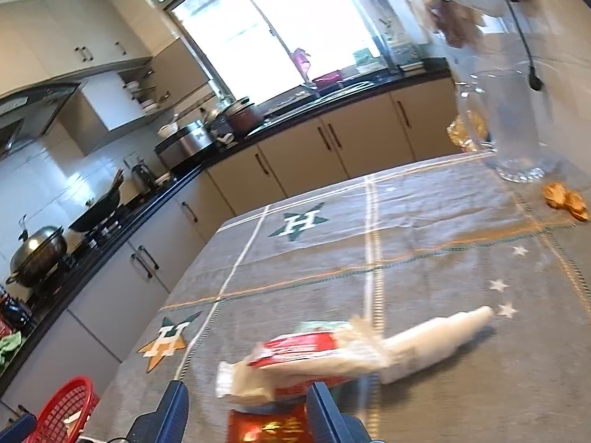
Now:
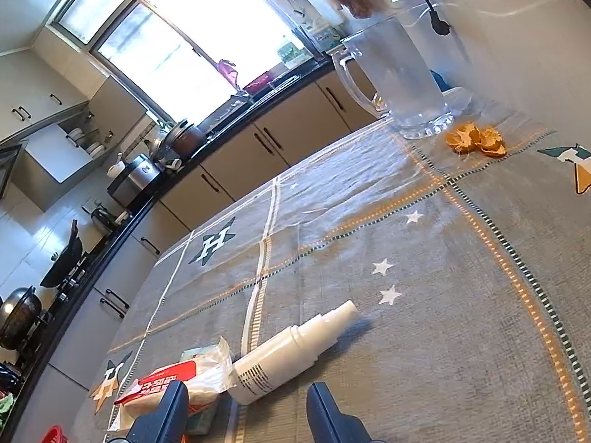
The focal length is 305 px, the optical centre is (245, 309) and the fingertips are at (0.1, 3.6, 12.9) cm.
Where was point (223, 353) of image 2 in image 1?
[360, 330]
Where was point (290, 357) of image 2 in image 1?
[439, 344]
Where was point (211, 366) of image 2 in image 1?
[350, 341]
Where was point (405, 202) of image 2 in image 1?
[512, 236]
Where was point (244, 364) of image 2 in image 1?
[397, 344]
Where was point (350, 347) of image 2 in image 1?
[479, 346]
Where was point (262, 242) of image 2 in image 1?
[368, 234]
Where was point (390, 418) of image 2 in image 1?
[517, 406]
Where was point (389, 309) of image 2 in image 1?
[508, 321]
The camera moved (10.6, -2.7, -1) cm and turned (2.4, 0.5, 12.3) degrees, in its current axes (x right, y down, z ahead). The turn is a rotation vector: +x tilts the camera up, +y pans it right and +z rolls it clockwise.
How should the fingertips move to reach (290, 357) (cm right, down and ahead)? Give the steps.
In image 1: (439, 344)
Lens distortion: too large to triangulate
Depth ~ 18.6 cm
Right of the camera = (x - centre x) * depth / focal length = (290 - 245) * 18.6 / 305 = 2.7 cm
Down from the camera = (y - centre y) * depth / focal length = (357 - 309) * 18.6 / 305 = 2.9 cm
Offset = (right, down, depth) - fingertips = (2.7, 2.9, 18.6) - (0.1, 3.6, 12.9) = (2.6, -0.7, 5.7) cm
Would the fingertips close on that exact spot? no
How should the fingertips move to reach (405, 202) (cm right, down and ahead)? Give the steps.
In image 1: (512, 236)
Lens distortion: too large to triangulate
Depth ~ 23.2 cm
Right of the camera ~ 14.2 cm
Down from the camera ~ -9.5 cm
Offset = (right, down, depth) - fingertips = (14.2, -9.5, 23.2) - (0.1, 3.6, 12.9) = (14.1, -13.1, 10.3) cm
Would the fingertips close on that exact spot? no
